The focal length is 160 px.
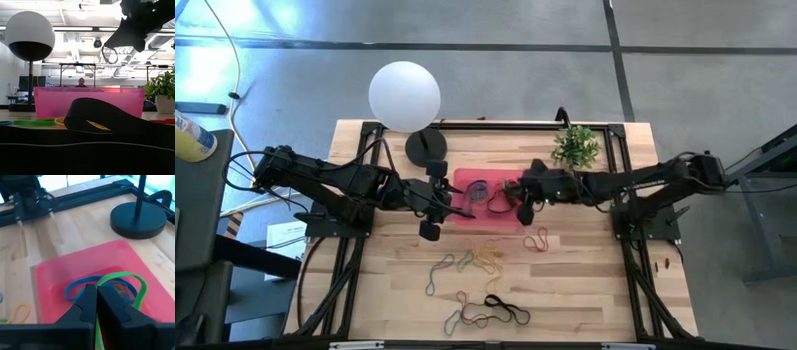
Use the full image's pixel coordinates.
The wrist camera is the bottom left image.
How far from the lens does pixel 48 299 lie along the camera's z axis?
1.028ft

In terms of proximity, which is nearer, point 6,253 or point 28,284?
point 28,284

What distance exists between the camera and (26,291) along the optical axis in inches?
12.98

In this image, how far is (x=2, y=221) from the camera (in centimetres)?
49.7

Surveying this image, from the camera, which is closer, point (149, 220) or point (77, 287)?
point (77, 287)

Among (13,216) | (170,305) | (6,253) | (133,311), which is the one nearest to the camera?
(133,311)

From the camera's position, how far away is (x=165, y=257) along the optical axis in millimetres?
367

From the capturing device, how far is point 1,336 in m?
0.04

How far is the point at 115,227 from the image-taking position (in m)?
0.44

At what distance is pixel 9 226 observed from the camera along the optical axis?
50.7cm

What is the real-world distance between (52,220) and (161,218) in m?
0.33

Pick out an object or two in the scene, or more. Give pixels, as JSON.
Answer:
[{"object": "blue band", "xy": [79, 288]}]

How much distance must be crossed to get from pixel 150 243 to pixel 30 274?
0.999 feet

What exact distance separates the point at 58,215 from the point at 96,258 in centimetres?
27.5

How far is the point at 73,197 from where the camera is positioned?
1.956ft

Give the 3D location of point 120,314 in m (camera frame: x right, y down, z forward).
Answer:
(0.013, 0.021, 0.065)

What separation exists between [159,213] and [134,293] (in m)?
0.28

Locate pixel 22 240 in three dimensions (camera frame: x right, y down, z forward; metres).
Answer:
(-0.188, -0.064, 0.452)
